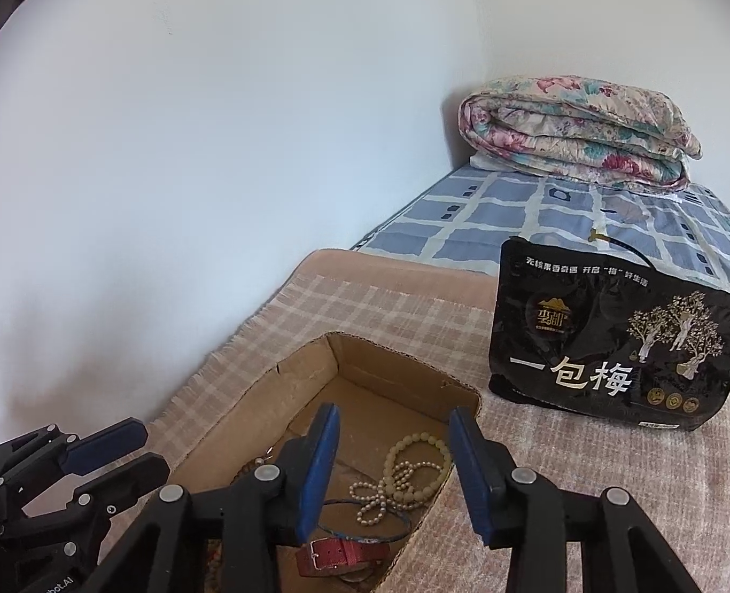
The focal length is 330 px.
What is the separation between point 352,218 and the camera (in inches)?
25.16

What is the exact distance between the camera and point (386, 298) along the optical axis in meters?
0.441

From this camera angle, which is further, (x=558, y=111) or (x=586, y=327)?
(x=558, y=111)

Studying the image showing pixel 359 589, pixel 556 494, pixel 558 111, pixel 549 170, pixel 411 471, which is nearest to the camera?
pixel 556 494

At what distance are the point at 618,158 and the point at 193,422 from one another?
1.108 m

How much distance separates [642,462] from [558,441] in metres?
0.087

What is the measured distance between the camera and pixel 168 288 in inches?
14.14

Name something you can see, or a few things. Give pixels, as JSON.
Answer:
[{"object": "pale bead bracelet", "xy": [419, 462]}]

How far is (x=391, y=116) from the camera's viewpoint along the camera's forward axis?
0.668 metres

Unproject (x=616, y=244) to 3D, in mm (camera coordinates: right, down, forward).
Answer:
(439, -104, 451)

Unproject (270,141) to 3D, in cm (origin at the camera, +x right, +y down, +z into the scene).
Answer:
(-14.3, -23.2, 43.7)

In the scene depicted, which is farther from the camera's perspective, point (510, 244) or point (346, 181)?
point (346, 181)

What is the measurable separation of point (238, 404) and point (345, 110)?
0.533 m

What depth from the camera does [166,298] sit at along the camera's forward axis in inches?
14.11

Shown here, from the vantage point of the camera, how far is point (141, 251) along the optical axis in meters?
0.320

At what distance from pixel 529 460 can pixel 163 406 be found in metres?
0.434

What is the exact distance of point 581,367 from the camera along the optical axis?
21.8 cm

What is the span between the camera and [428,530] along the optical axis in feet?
0.645
